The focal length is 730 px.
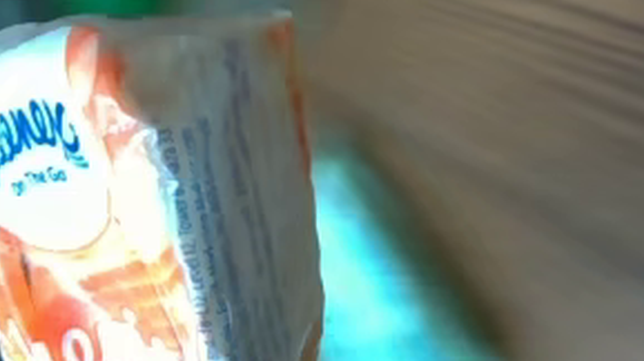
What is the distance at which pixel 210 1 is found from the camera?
0.891 feet

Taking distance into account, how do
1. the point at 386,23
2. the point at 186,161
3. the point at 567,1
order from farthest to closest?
the point at 386,23 > the point at 567,1 > the point at 186,161

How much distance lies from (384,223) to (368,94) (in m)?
0.05

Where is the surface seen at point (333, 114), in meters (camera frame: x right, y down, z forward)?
(0.004, -0.026, 0.293)

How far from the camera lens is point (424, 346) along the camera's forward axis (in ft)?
0.81

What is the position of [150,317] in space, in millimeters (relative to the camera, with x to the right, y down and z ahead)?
(-22, 17, 89)

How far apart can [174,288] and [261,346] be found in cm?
1.4

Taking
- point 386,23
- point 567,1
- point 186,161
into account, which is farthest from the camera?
point 386,23

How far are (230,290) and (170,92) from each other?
23 millimetres

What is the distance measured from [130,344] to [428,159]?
0.17 metres

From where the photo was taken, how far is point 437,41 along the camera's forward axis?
0.778 ft

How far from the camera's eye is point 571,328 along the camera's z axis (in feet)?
0.72

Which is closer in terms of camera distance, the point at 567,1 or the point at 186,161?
the point at 186,161

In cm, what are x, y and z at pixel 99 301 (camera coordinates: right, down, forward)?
(-3.0, 1.6, 9.3)

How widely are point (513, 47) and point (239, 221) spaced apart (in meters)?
0.15

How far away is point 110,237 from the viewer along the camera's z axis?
0.09 meters

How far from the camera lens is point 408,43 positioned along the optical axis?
9.76 inches

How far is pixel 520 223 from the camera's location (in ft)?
0.74

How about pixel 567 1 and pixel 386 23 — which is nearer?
pixel 567 1

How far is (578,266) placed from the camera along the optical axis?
0.21 metres

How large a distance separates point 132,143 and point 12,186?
2.7 centimetres

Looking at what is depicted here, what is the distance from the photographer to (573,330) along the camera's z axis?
0.22 m
